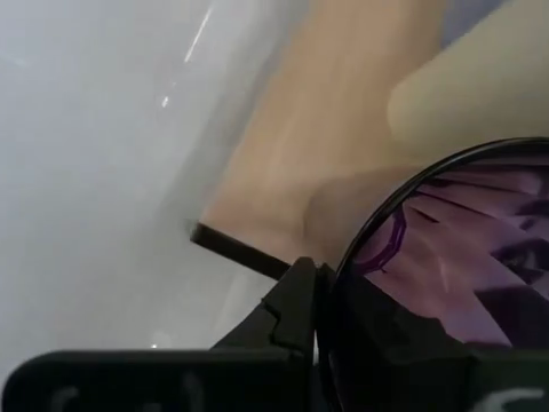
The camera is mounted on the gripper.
> Quick one: depth of the point at [22, 22]? Measure in centimetres. Round it. Number only.
34
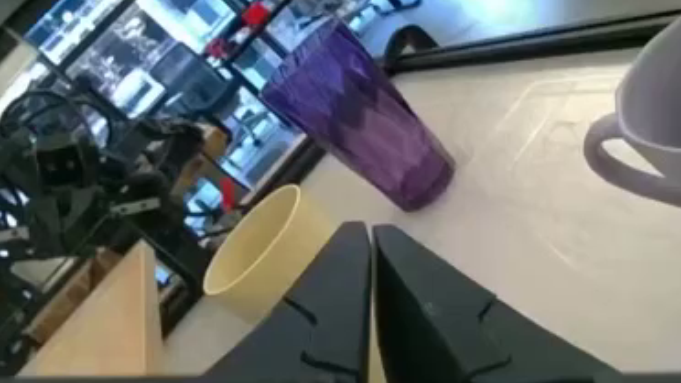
> Quick one: depth of the point at [528, 138]? Measure in centimetres. Round it. Number only.
46
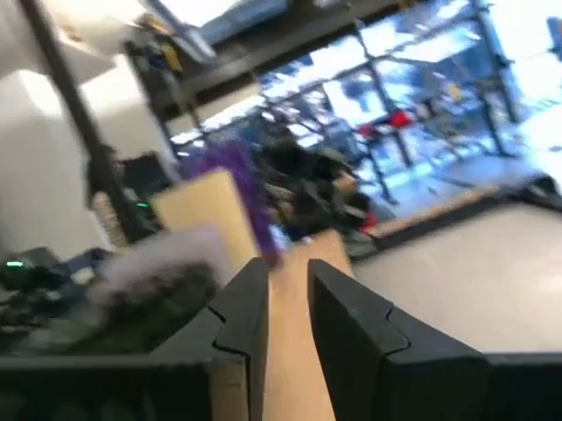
> Quick one: depth of the point at [296, 46]? Measure in centimetres. Round it. Number only.
486
